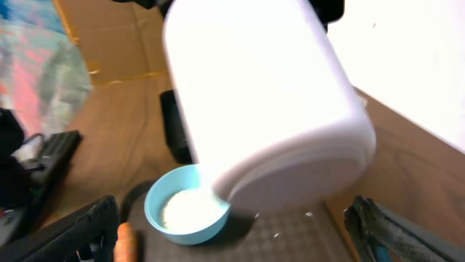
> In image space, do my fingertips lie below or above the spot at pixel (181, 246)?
above
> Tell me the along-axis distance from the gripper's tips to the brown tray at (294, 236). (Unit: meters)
0.156 meters
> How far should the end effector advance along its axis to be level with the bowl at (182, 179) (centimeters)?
23.8 centimeters
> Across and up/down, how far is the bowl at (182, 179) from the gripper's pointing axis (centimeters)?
left 7.9 centimeters, then down 15.7 centimeters
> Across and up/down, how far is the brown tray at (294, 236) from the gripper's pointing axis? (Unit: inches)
right 3.3 inches, then down 7.4 inches
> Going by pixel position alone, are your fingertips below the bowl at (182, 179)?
yes
